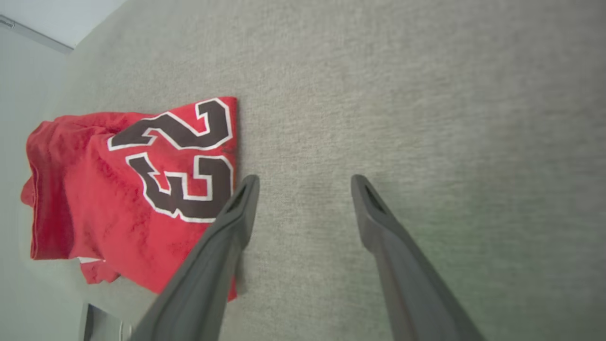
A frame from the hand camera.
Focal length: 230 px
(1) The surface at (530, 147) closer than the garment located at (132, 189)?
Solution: yes
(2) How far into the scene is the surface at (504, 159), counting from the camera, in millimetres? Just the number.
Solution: 100
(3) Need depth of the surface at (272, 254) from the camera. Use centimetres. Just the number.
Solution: 14.5
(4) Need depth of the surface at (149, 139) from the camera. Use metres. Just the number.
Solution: 0.160
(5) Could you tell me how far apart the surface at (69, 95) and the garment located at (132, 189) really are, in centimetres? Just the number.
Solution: 35.5
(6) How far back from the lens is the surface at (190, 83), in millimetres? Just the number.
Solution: 204
